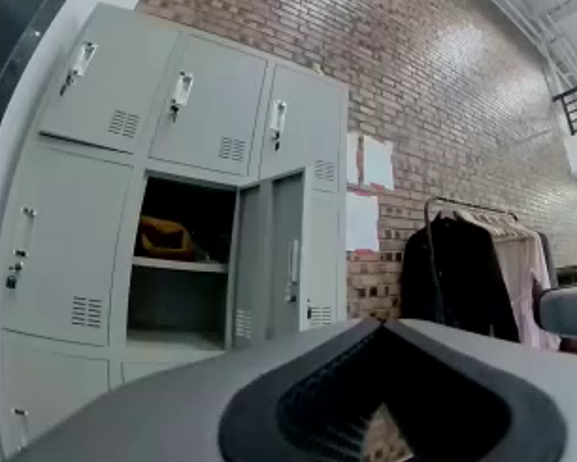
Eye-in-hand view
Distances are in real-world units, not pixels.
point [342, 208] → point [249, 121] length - 0.39 metres
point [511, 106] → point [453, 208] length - 2.28 metres
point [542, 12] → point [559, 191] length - 3.44 metres
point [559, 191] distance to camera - 2.64 metres
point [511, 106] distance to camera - 2.39 metres
